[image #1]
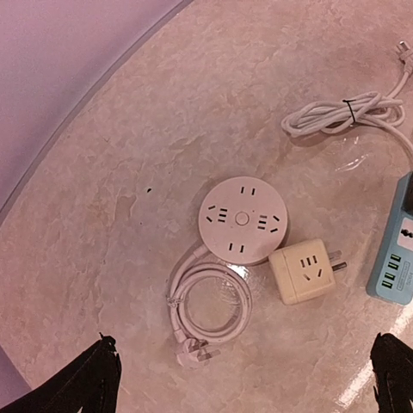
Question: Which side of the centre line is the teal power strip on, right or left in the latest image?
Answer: right

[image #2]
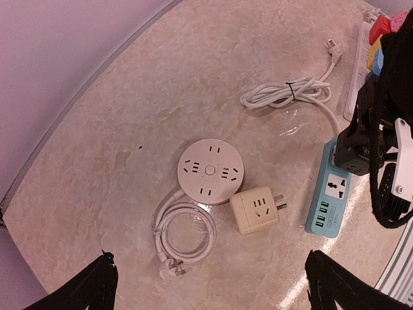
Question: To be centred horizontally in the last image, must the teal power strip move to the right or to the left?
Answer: left

